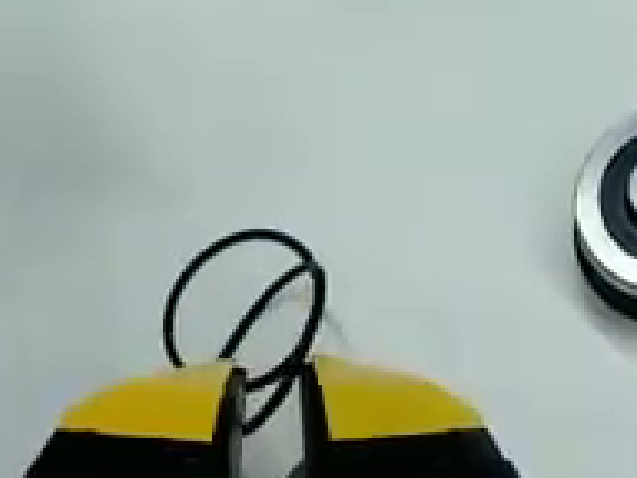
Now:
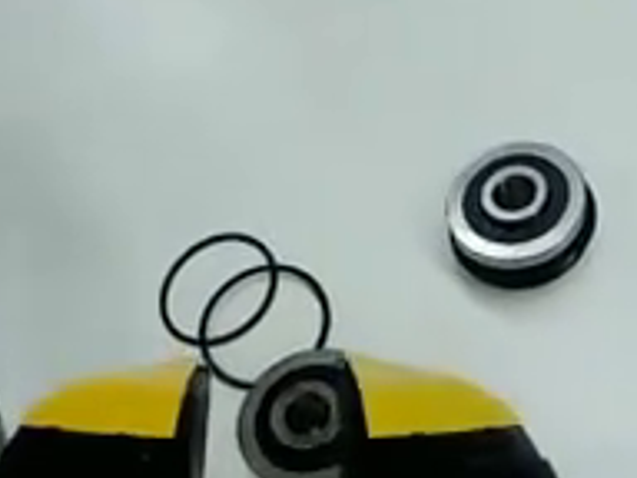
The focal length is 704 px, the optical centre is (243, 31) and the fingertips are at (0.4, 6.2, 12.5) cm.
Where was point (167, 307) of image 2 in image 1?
[178, 306]
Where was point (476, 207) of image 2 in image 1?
[620, 207]
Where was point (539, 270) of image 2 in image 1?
out of view
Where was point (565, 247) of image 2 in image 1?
out of view
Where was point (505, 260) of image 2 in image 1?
out of view
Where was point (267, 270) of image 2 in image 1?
[307, 272]
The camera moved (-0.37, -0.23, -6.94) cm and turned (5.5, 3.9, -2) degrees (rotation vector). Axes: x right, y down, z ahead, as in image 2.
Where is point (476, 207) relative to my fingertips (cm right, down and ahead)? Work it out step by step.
Match in image 1: (620, 207)
Lens distortion: too large to triangulate
Depth by eye: about 18.7 cm
Right of the camera: about 6.6 cm
Down from the camera: about 5.0 cm
Offset = (right, down, depth) - fingertips = (6.6, 5.0, 18.7) - (0.4, 6.2, 12.5) = (6.2, -1.2, 6.2) cm
Would the fingertips close on that exact spot? no
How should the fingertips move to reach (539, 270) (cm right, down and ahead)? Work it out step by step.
Match in image 1: out of view, so can't triangulate
Depth by eye: about 17.1 cm
Right of the camera: about 8.0 cm
Down from the camera: about 6.5 cm
Offset = (right, down, depth) - fingertips = (8.0, 6.5, 17.1) - (0.4, 6.2, 12.5) = (7.6, 0.3, 4.6) cm
Would the fingertips close on that exact spot? no
